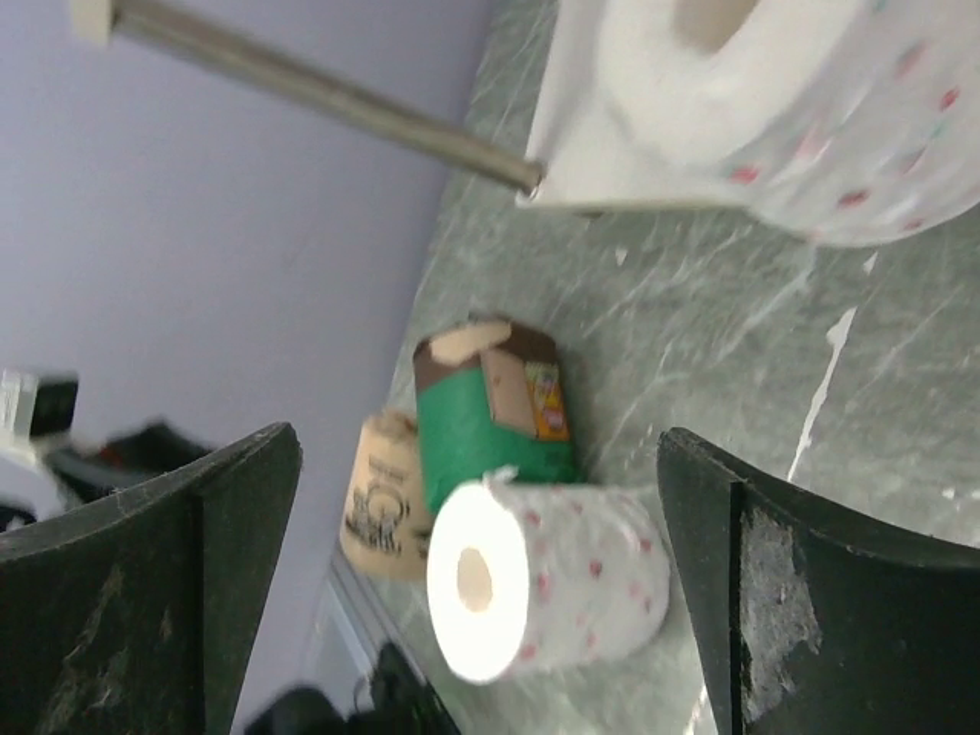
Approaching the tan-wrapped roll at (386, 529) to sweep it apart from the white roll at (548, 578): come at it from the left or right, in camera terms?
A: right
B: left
A: right
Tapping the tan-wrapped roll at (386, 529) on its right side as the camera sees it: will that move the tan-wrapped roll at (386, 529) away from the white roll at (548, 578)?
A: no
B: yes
B: yes
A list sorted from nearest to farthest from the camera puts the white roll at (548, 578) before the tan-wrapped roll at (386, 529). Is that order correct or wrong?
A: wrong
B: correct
B: correct
